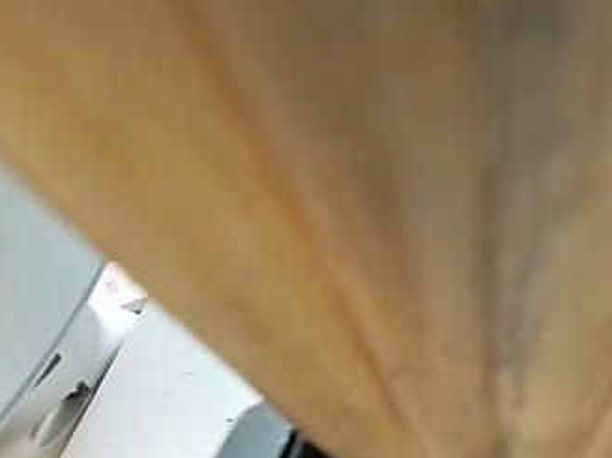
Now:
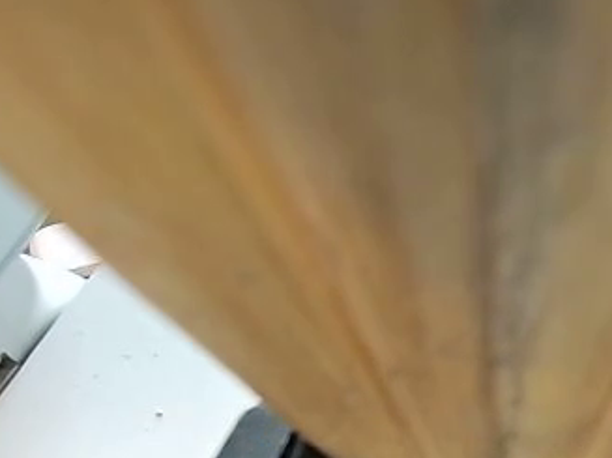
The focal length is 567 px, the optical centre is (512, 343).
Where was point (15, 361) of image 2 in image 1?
[90, 388]
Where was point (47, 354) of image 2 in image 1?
[116, 379]
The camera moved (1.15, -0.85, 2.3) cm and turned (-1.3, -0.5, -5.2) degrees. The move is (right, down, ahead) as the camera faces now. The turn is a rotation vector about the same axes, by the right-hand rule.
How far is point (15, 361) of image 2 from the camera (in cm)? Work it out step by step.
In image 1: (90, 388)
Lens distortion: small
With the camera's turn undone = (90, 388) rotated by (1.3, 0.5, 5.2) degrees = (96, 337)
Shift in x = 96 - 15 = 81 px
Pixels from centre = 96 - 512 = -416 px
Depth = (focal length × move right - pixels from centre × move ahead) / shift = (567 × 1.15 - (-416) × 2.3) / 81 = (652.05 - (-956.8)) / 81 = 1608.85 / 81 = 19.9 cm
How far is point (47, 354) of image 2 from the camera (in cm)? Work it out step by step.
In image 1: (116, 379)
Lens distortion: small
With the camera's turn undone = (116, 379) rotated by (1.3, 0.5, 5.2) degrees = (122, 330)
Shift in x = 122 - 47 = 75 px
Pixels from centre = 122 - 512 = -390 px
Depth = (focal length × move right - pixels from centre × move ahead) / shift = (567 × 1.15 - (-390) × 2.3) / 75 = (652.05 - (-897)) / 75 = 1549.05 / 75 = 20.7 cm
